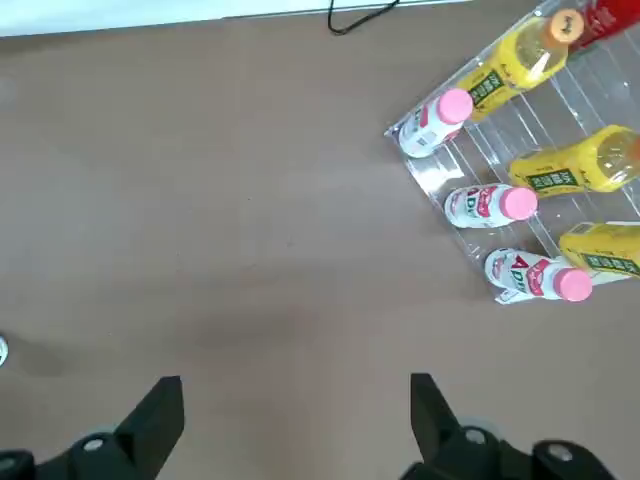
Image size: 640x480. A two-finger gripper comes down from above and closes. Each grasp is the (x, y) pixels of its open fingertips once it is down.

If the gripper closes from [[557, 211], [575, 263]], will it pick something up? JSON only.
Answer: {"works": false, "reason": "finger_hits_object"}

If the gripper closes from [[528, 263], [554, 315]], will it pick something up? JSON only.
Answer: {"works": false, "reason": "slips"}

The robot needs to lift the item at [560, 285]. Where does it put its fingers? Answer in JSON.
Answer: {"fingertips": [[548, 305], [562, 255]]}

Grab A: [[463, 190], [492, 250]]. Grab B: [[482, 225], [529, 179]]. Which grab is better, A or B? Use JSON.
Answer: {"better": "B", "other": "misses"}

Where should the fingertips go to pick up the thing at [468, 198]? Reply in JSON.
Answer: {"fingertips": [[486, 176], [520, 235]]}

